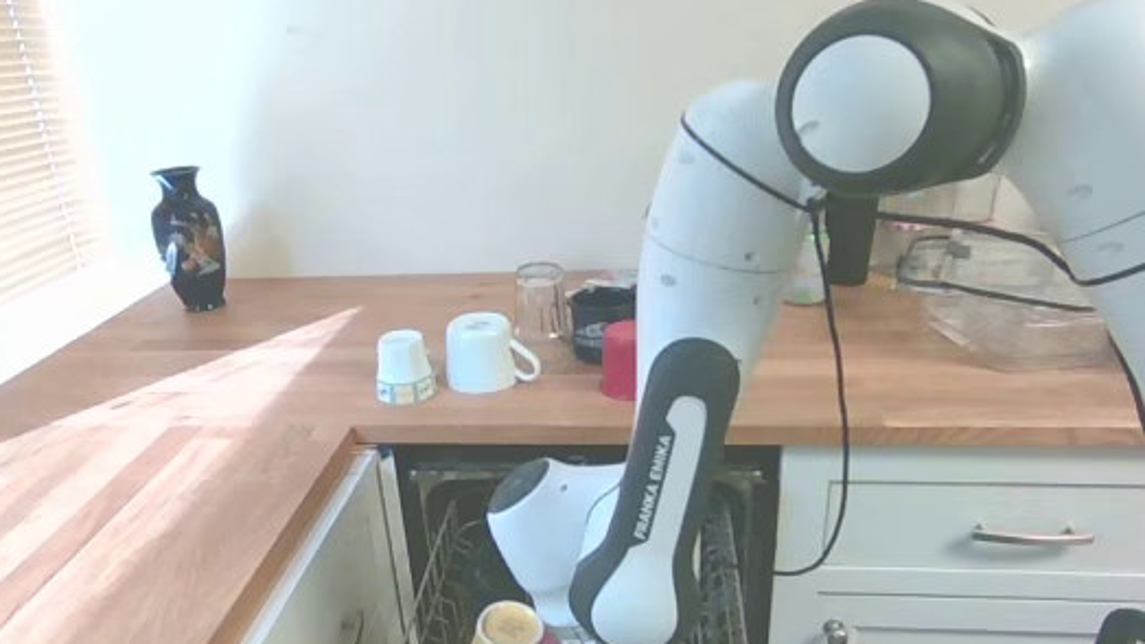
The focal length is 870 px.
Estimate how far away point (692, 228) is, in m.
0.58
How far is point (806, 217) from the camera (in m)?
0.58
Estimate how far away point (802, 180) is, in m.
0.57
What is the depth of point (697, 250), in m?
0.59
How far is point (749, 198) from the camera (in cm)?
56.3
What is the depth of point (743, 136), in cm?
55.4
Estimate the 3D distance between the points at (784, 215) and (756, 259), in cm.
3.3
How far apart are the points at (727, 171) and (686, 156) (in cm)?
3.3
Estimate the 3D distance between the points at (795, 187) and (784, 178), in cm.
1.2
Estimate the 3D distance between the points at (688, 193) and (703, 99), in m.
0.06
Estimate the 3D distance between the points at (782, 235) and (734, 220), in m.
0.04
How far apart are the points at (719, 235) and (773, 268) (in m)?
0.05
